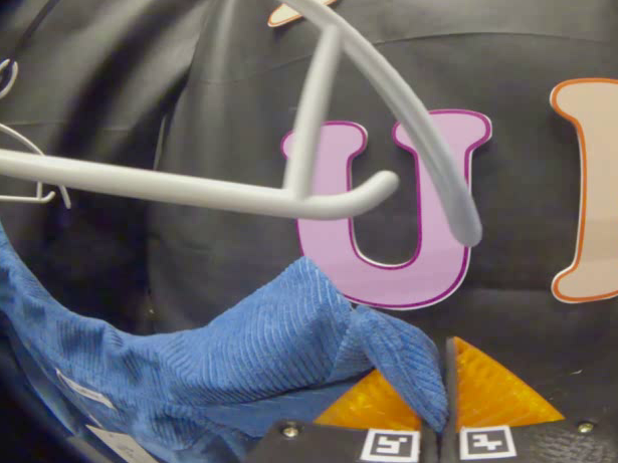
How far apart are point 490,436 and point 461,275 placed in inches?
12.65

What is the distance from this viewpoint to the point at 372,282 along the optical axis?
1.345 feet

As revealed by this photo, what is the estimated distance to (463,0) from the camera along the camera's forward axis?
1.043 ft

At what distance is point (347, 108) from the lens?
0.419m

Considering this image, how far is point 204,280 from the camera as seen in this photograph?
1.820ft

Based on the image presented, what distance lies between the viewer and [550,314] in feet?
0.959

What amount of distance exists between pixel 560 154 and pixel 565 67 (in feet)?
0.456

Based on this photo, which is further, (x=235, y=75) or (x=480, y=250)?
(x=235, y=75)

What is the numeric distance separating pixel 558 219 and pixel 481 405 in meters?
0.314

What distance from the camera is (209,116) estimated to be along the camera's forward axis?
1.840 feet

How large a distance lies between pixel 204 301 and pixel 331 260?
0.905ft

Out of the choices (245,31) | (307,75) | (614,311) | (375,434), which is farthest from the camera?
(245,31)

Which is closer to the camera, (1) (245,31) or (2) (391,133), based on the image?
(2) (391,133)

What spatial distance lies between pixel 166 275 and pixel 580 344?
0.711 meters

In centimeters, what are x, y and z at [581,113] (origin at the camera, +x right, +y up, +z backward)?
(28.9, 15.2, -23.6)

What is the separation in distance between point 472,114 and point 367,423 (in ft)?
1.202

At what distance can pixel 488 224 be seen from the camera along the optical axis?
325 millimetres

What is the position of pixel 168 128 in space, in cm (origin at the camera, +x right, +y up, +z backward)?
(-32.6, 22.9, -61.8)

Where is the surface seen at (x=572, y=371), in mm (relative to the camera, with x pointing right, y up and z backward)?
(309, -223, -274)

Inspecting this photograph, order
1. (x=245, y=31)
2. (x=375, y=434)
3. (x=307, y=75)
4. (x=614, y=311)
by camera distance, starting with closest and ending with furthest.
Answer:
(x=375, y=434)
(x=614, y=311)
(x=307, y=75)
(x=245, y=31)

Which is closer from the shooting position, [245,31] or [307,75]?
[307,75]

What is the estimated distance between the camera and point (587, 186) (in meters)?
0.252

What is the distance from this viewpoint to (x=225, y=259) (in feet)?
1.732
